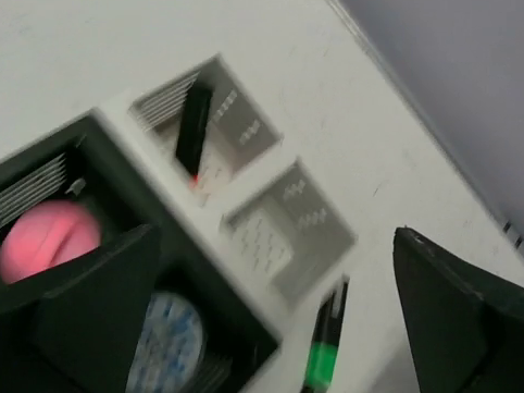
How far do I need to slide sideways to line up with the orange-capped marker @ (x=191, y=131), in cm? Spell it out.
Left seven centimetres.

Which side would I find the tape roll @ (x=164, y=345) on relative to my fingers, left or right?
Left.

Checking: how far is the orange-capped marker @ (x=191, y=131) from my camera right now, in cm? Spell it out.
Thirty-four centimetres.

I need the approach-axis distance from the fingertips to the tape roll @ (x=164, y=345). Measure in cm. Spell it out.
One centimetre.

